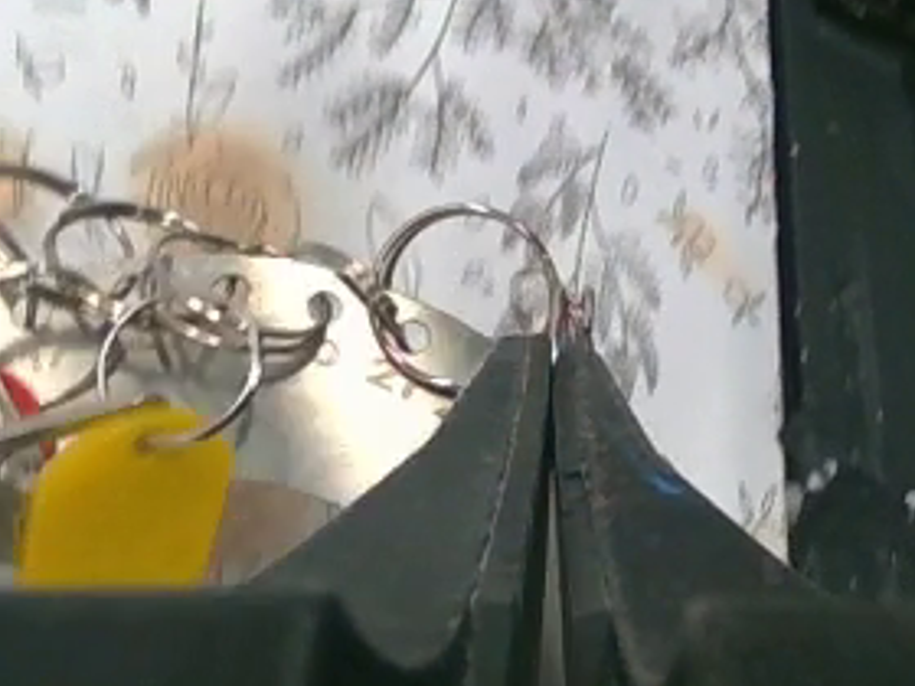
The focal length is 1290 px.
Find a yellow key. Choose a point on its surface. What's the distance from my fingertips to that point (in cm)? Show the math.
Where the fingertips would meet: at (551, 372), depth ~ 14.9 cm
Yellow key: at (119, 514), depth ~ 14.5 cm
Forward = object depth - fingertip depth = 14.5 - 14.9 = -0.4 cm
Right of the fingertips ~ -4.9 cm
Down from the fingertips ~ 1.6 cm
Distance = sqrt(forward**2 + right**2 + down**2) = sqrt((-0.4)**2 + (-4.9)**2 + 1.6**2) = 5.2 cm
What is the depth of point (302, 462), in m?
0.199
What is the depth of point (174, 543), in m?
0.149
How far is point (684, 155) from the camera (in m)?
0.277
